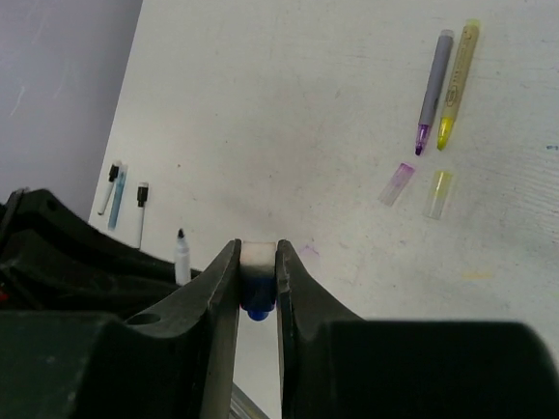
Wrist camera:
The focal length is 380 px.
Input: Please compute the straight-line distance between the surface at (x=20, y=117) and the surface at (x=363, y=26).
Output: 0.617m
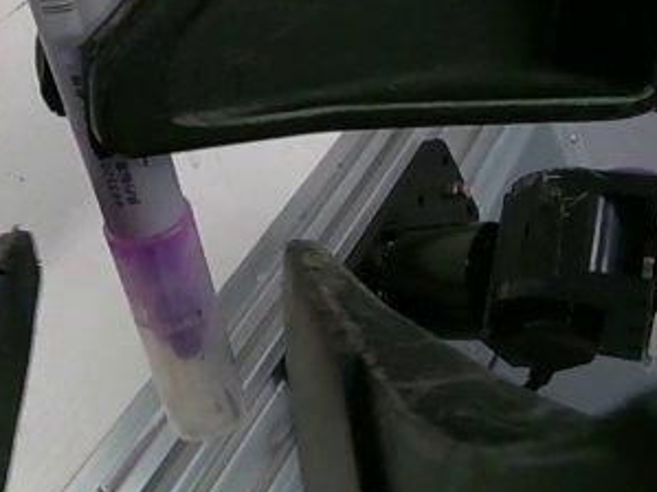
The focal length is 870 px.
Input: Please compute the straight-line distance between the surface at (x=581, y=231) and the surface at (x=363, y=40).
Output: 0.312m
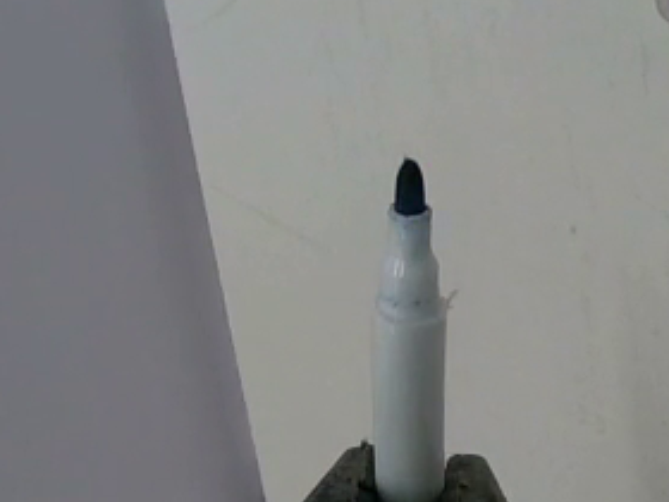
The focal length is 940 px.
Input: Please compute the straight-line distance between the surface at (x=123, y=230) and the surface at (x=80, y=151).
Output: 0.041m
